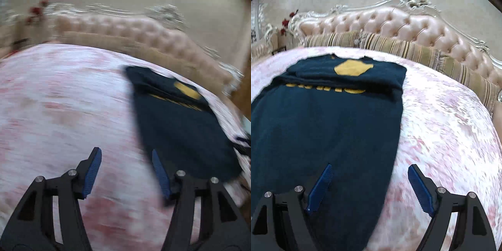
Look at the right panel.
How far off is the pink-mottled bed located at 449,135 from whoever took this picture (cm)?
~19.7 cm.

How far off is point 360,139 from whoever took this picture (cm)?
~15.8 cm.

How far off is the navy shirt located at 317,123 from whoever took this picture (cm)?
~16.6 cm.

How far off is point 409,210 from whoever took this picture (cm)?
~11.0 cm.

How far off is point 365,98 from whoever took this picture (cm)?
~21.8 cm.

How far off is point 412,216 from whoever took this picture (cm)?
~10.5 cm.

